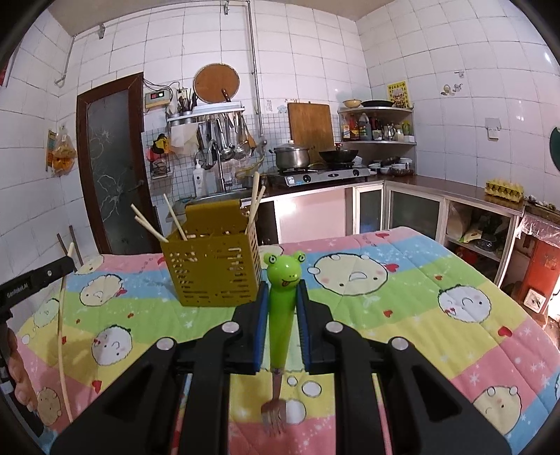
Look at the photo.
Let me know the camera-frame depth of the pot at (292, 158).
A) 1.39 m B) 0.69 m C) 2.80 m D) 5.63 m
A) 1.39 m
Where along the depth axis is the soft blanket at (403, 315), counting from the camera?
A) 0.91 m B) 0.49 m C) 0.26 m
C) 0.26 m
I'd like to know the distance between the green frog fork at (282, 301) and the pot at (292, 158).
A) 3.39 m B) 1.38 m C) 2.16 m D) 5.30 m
B) 1.38 m
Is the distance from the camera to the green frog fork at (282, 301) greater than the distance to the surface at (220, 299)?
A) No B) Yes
A) No
